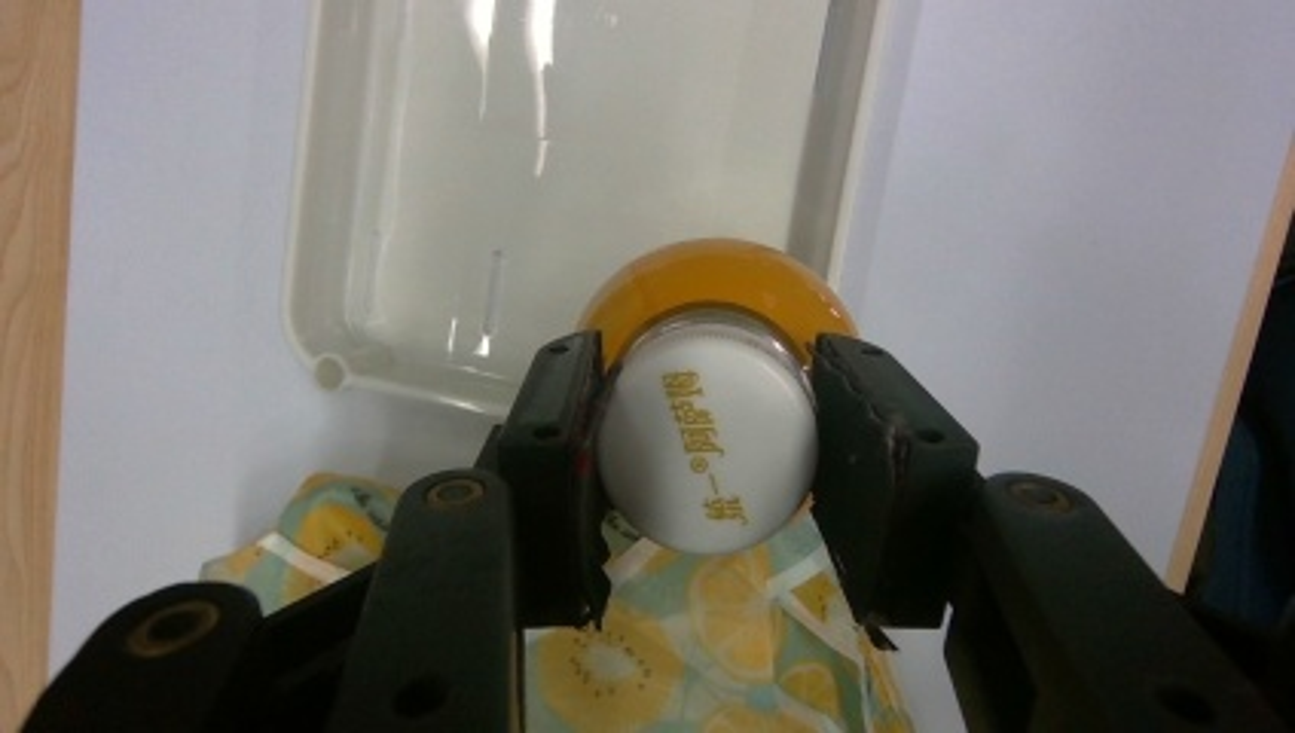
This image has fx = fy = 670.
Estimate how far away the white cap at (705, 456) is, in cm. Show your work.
Actual size ≈ 3.3 cm
Opposite edges: (705, 322), (705, 551)
Size in pixels = 551 − 322 = 229 px
Depth = focal length × actual size / size in pixels = 670 × 3.3 / 229 = 9.7 cm
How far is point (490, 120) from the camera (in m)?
0.275
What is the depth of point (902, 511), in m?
0.076
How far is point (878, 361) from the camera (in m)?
0.096
